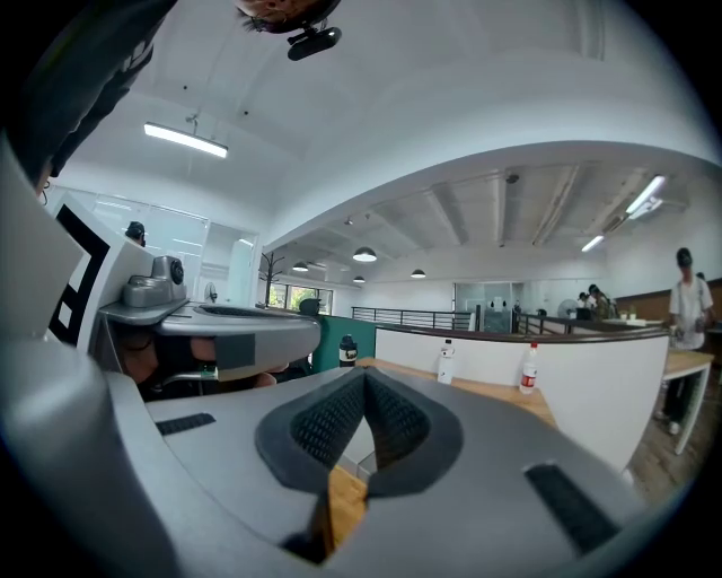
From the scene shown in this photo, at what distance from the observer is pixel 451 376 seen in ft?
2.306

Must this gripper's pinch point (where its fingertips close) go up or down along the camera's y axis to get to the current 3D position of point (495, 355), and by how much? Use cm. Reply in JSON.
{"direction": "down", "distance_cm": 27.8}

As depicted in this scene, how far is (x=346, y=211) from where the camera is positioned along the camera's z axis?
5.824 feet

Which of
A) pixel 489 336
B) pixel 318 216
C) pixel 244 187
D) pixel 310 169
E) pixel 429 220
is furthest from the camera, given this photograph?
pixel 429 220

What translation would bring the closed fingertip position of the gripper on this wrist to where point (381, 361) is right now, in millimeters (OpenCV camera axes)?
(139, 425, 918)

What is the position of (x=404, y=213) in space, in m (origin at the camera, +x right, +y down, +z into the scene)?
(1.150, -1.918, 4.263)

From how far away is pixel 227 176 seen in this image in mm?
2430

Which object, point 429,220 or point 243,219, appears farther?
point 429,220

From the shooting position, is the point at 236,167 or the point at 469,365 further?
the point at 236,167

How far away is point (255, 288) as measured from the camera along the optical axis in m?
2.982

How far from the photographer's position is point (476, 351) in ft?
2.378

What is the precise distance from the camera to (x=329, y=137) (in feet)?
6.951

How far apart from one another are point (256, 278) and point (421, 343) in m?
3.173

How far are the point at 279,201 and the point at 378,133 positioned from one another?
2.383 metres

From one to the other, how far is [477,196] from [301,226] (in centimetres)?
373.3

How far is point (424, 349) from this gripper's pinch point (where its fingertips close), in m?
0.922

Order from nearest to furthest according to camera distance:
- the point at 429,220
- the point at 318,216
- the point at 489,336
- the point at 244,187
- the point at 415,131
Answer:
the point at 489,336
the point at 415,131
the point at 318,216
the point at 244,187
the point at 429,220

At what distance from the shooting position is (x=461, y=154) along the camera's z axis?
88.5 cm

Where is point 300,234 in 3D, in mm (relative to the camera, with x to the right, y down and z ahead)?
(-914, -788, 2453)

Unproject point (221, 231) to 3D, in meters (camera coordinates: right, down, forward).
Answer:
(-2.768, -1.079, 2.763)

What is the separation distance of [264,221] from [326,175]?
6.113 feet

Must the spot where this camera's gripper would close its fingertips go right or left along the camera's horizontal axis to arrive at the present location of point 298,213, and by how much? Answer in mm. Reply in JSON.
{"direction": "left", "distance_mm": 905}

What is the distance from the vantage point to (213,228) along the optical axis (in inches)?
101.39

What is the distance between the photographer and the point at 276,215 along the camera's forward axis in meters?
2.971

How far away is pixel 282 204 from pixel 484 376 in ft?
11.791

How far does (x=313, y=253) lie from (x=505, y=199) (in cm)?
644.1

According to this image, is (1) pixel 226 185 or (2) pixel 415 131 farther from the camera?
(1) pixel 226 185
